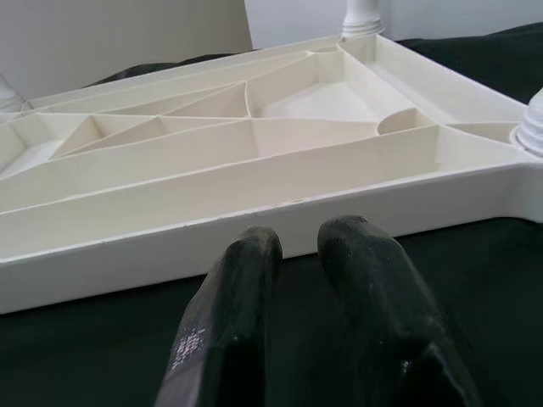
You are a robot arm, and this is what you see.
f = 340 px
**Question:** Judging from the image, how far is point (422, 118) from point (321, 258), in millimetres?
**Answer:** 124 mm

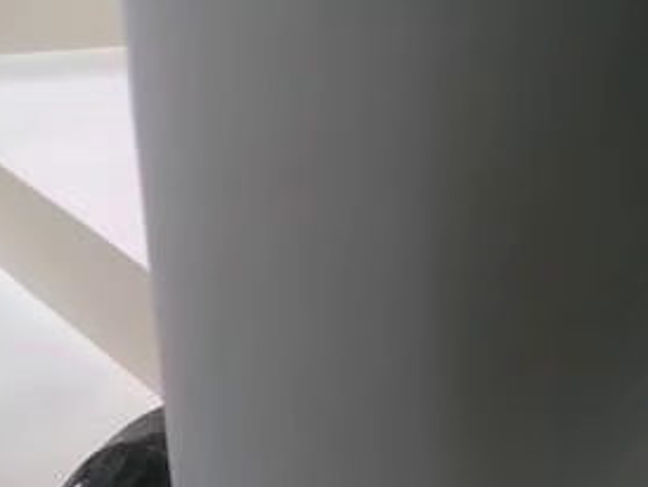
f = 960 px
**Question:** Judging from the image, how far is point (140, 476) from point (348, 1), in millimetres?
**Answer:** 38 mm

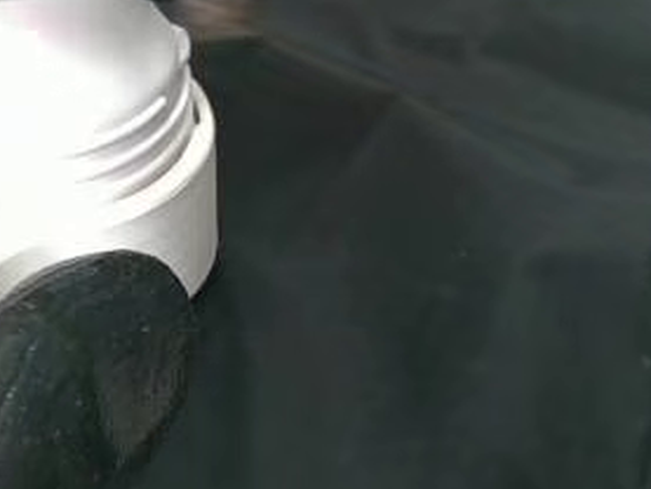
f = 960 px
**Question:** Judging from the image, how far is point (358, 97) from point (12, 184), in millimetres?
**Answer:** 126 mm

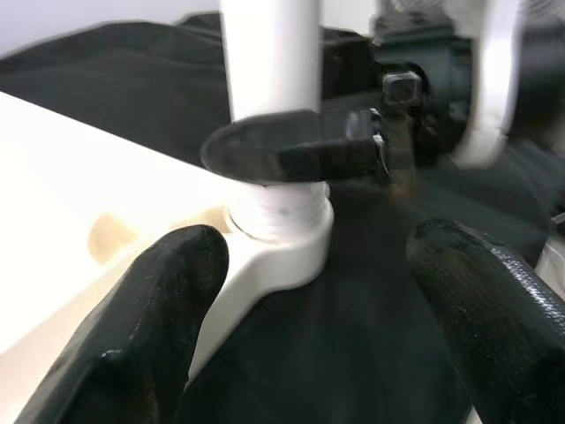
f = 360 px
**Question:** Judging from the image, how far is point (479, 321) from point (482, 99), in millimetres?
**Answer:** 80 mm

